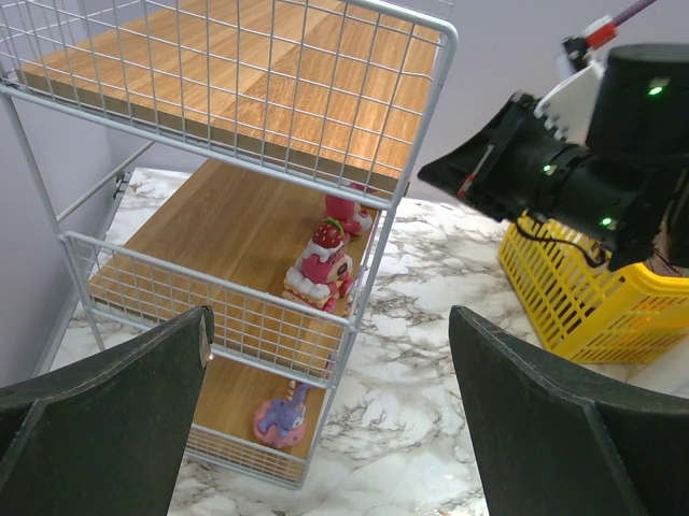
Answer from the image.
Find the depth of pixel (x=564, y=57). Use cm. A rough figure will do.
about 34 cm
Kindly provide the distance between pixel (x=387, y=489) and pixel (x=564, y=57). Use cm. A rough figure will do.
about 48 cm
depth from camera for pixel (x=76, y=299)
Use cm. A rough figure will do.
about 59 cm
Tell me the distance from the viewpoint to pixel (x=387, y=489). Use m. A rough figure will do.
about 0.49 m
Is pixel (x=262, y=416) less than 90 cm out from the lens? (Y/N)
Y
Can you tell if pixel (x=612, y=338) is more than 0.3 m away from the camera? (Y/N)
Y
